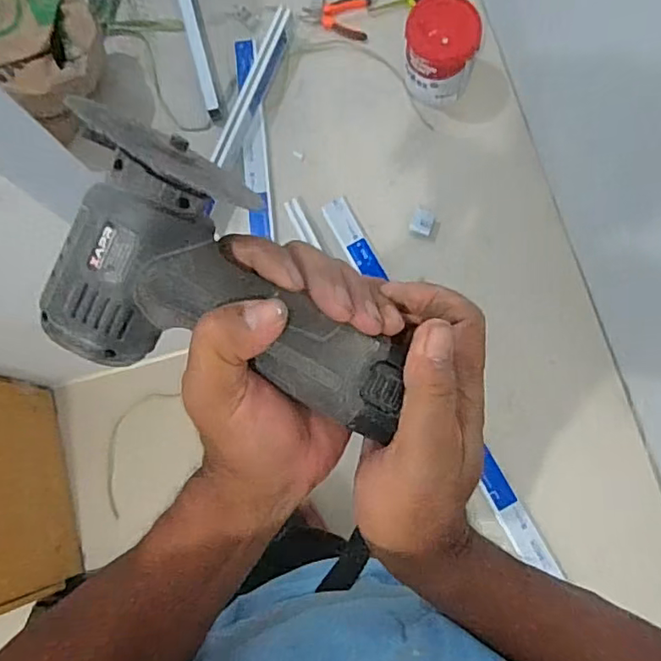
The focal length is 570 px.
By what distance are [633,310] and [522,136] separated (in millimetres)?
531

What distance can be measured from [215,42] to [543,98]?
35.17 inches

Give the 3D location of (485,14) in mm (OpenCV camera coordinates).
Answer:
(413, -834, 1515)

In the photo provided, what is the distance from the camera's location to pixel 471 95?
148.3cm

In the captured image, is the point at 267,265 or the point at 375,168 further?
the point at 375,168

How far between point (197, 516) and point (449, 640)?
144 mm

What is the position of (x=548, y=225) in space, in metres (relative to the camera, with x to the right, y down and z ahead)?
(0.560, -0.267, 1.435)

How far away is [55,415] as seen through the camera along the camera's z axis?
4.619ft

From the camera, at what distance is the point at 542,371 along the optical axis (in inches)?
54.07

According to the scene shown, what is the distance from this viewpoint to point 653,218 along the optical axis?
1137mm

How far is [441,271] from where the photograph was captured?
1485mm

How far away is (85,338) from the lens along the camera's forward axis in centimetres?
26.6

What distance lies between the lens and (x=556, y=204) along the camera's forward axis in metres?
1.43

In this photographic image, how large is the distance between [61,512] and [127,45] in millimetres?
1266

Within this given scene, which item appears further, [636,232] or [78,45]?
[78,45]

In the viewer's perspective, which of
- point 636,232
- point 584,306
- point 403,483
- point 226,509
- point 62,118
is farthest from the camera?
point 62,118

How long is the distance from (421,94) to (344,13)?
33.8 centimetres

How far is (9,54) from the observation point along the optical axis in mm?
1419

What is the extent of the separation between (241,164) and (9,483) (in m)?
0.92

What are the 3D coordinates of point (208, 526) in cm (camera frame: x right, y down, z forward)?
(-6.2, 10.0, 28.8)

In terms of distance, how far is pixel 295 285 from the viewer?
28.1 cm

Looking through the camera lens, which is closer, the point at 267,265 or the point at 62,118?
the point at 267,265

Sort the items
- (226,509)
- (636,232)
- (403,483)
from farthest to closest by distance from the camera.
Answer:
(636,232) → (226,509) → (403,483)
